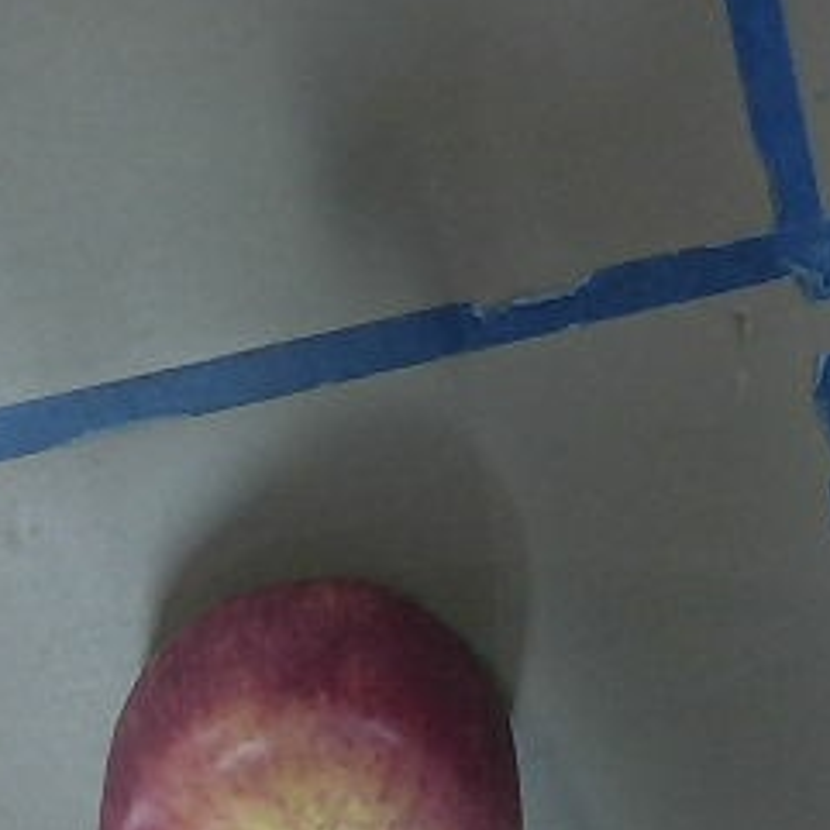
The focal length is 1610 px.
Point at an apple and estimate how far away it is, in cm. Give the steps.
Location: (308, 817)
Endpoints: (101, 819), (518, 819)
Apparent span = 518 - 101 = 417 px
Physical span ≈ 7.1 cm
Distance = focal length * physical span / apparent span = 1610 * 7.1 / 417 = 27.4 cm
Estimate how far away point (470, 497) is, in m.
0.309
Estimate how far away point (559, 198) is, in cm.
29.1
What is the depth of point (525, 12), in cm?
28.0
